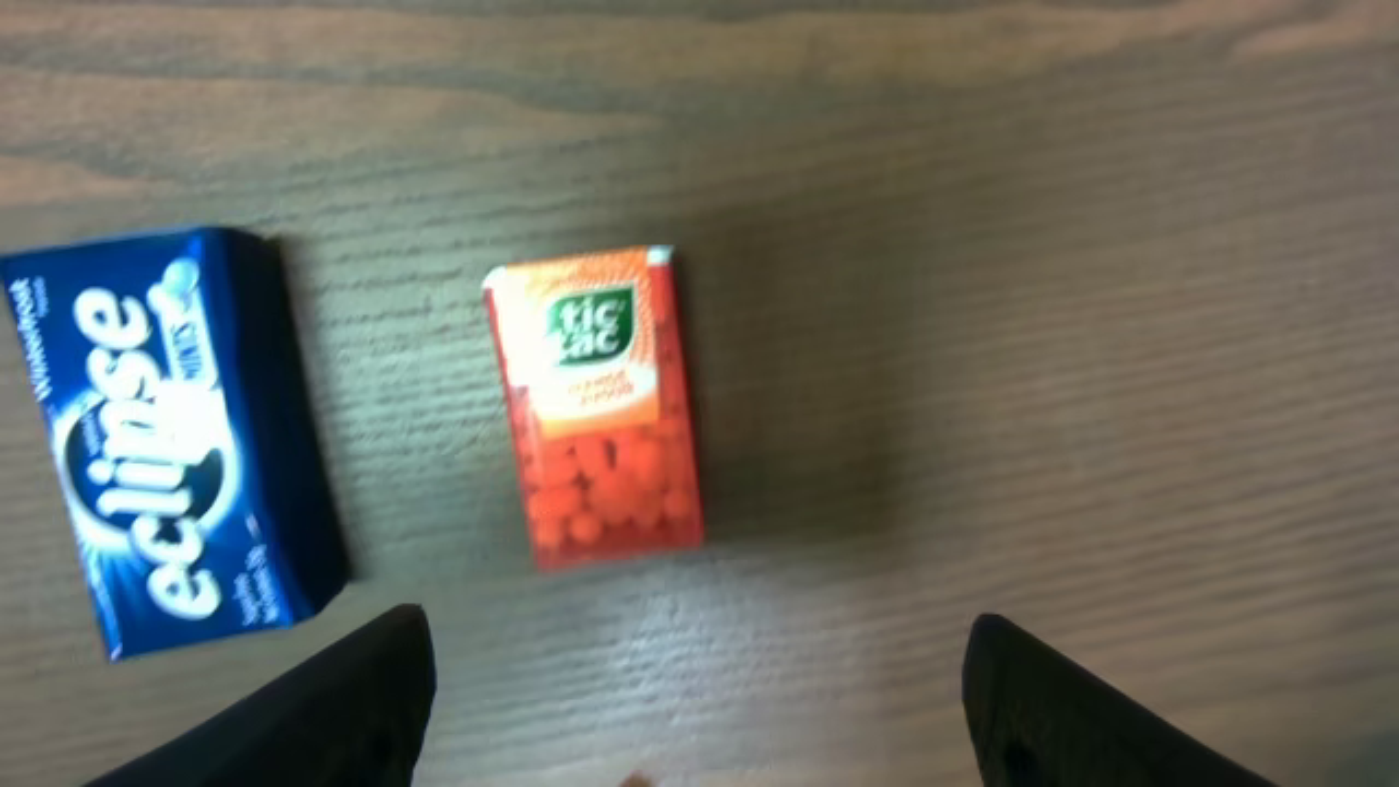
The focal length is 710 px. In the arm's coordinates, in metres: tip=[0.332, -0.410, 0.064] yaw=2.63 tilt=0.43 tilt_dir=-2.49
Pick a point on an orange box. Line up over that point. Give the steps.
Orange box: at (595, 405)
Going straight down, the gripper lands at: (648, 548)
Gap right in the image ≈ -0.011 m
Gap up in the image ≈ 0.029 m
Image right, in the arm's axes = (cos(yaw), sin(yaw)) = (cos(2.63), sin(2.63)) = (-0.872, 0.490)
Image up, in the arm's axes = (-sin(yaw), cos(yaw)) = (-0.490, -0.872)
Move = gap right × image right + gap up × image up = -0.011 × (-0.872, 0.490) + 0.029 × (-0.490, -0.872) = (-0.005, -0.031) m
New position = tip + move = (0.332, -0.410) + (-0.005, -0.031) = (0.327, -0.441) m
Length of the move = √((-0.005)² + (-0.031)²) = 0.031 m
Lined up already (within 0.02 m)? 0.031 ≥ 0.02, so no
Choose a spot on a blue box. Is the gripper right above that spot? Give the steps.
Blue box: at (178, 438)
Going straight down, the gripper lands at: (648, 548)
Gap right in the image ≈ -0.088 m
Gap up in the image ≈ 0.022 m
Image right, in the arm's axes = (cos(yaw), sin(yaw)) = (cos(2.63), sin(2.63)) = (-0.872, 0.490)
Image up, in the arm's axes = (-sin(yaw), cos(yaw)) = (-0.490, -0.872)
Move = gap right × image right + gap up × image up = -0.088 × (-0.872, 0.490) + 0.022 × (-0.490, -0.872) = (0.066, -0.062) m
New position = tip + move = (0.332, -0.410) + (0.066, -0.062) = (0.398, -0.472) m
Length of the move = √(0.066² + (-0.062)²) = 0.091 m
Lined up (within 0.02 m)? 0.091 ≥ 0.02, so no
